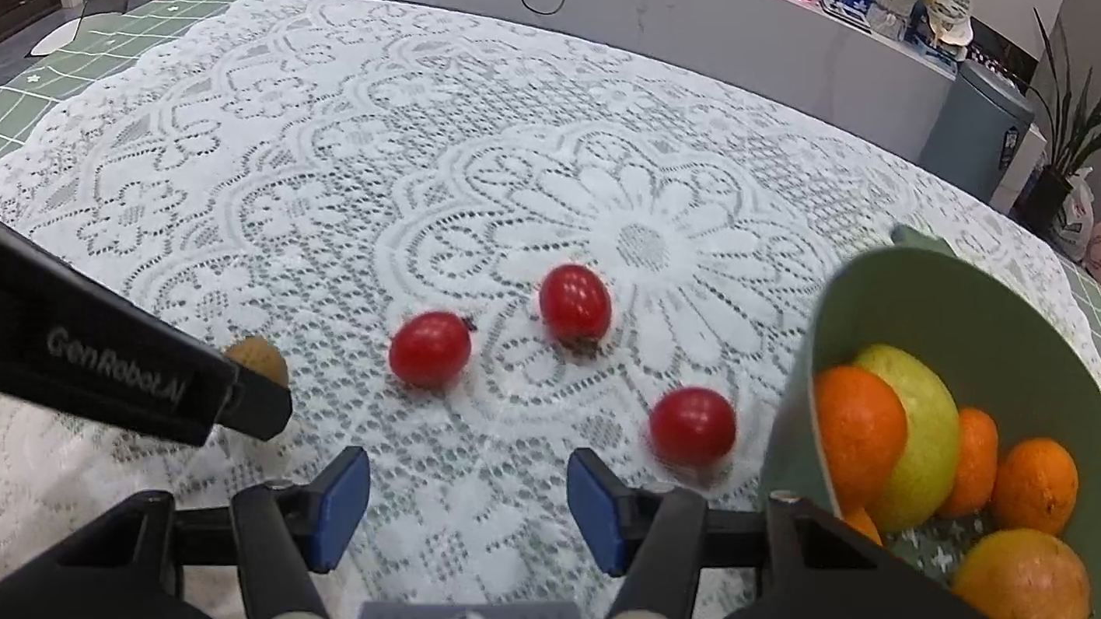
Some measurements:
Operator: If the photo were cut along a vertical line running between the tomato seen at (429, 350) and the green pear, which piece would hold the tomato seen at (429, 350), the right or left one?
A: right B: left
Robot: B
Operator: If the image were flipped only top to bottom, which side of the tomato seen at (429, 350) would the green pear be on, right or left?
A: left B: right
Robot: B
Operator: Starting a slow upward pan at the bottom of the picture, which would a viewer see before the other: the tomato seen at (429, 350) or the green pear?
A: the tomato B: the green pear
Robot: B
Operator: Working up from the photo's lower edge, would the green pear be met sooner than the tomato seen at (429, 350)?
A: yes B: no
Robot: A
